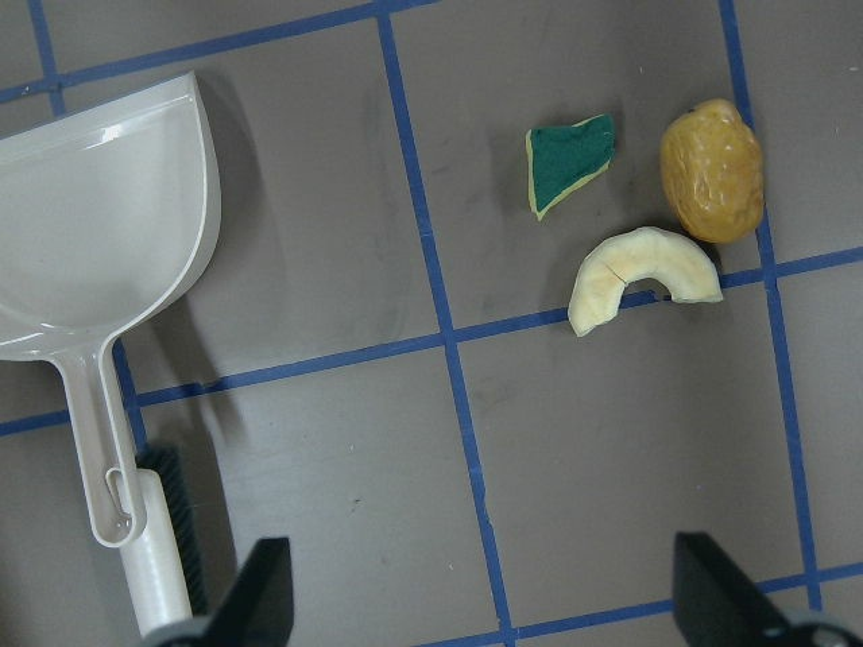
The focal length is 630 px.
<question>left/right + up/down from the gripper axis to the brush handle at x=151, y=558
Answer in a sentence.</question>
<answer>Aligning the claw with the brush handle at x=151, y=558 in the gripper frame takes 0.20 metres to the left and 0.13 metres down.</answer>
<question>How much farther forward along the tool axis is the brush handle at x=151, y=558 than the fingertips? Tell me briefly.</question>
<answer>0.25 metres forward.</answer>
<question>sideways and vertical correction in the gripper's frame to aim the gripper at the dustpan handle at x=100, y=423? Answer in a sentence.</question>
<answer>To line the gripper up with the dustpan handle at x=100, y=423 in its own frame, it should move 0.23 metres to the left and 0.03 metres down.</answer>
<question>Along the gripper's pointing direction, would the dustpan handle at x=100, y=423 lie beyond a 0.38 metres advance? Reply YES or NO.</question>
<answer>NO</answer>
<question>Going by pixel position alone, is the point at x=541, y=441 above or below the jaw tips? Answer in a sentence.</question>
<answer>In the photo, the point at x=541, y=441 is above the jaw tips.</answer>
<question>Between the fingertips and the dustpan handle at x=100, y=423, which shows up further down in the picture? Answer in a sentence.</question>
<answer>The fingertips are further down in the picture.</answer>
